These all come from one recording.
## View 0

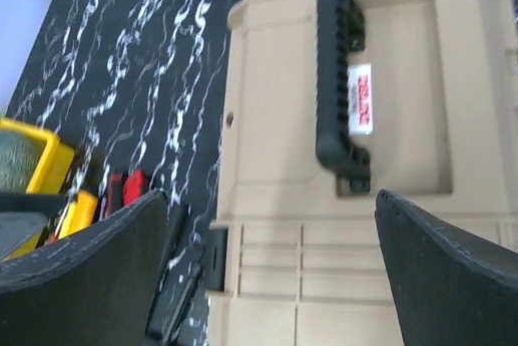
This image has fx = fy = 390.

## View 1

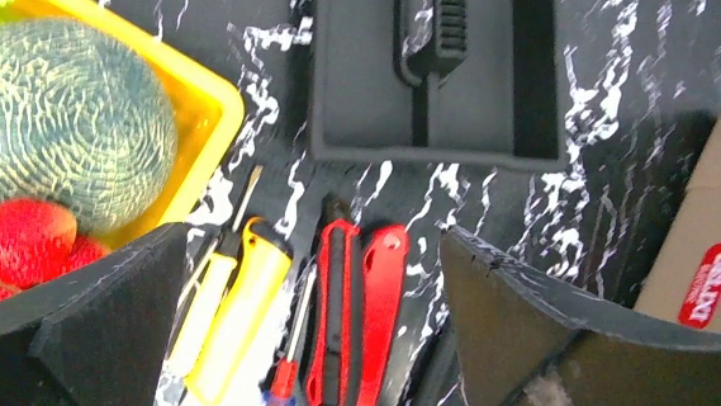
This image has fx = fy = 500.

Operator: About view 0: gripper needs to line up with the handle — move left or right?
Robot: right
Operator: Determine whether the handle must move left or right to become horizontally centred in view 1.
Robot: right
